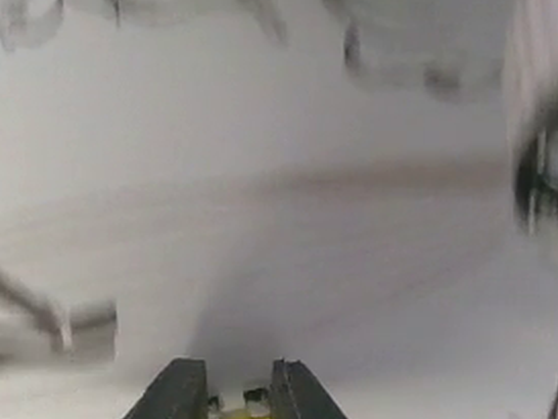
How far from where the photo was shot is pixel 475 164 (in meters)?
0.150

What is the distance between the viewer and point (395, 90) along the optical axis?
146 millimetres

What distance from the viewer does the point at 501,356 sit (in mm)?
156

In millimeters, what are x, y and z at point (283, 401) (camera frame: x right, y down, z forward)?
(1, 33, 135)

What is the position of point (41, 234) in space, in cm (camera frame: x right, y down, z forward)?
(-4.3, 0.5, 14.4)

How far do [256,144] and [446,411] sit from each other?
0.065 metres

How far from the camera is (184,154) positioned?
144 mm

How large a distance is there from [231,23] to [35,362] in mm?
71

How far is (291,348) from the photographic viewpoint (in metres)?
0.152

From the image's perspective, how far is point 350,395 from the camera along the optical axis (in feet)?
0.507

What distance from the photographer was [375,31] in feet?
0.472

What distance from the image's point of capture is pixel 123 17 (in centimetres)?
13.9

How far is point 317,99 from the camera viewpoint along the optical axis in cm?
14.5

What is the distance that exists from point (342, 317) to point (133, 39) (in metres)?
0.063

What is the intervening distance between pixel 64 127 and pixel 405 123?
2.38 inches

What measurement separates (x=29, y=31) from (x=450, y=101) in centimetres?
7.5

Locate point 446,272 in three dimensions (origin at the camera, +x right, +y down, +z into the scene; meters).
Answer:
(0.032, 0.012, 0.152)
